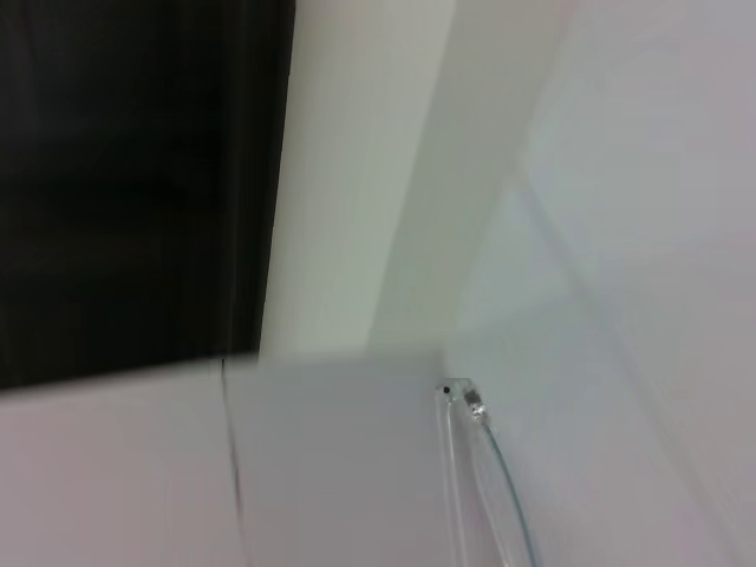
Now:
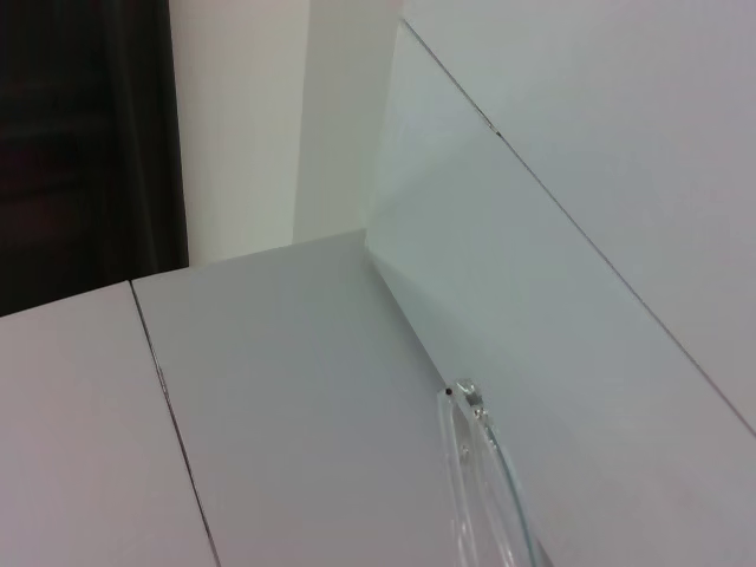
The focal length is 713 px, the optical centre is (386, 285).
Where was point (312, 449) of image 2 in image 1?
out of view
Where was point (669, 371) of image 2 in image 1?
out of view
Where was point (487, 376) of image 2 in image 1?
[546, 538]
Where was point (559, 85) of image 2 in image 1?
[658, 304]
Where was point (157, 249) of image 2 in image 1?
[233, 304]
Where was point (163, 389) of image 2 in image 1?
[235, 485]
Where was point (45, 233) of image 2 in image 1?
[134, 273]
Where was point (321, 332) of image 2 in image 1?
[389, 453]
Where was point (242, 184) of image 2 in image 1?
[328, 270]
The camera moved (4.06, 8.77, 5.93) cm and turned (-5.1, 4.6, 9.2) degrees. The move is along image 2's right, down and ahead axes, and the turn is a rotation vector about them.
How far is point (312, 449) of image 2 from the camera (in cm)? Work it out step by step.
In image 1: out of view, so can't triangulate
Estimated depth ≈ 87.1 cm
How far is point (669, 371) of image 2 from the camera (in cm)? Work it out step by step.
In image 1: out of view, so can't triangulate
Estimated depth ≈ 55.0 cm
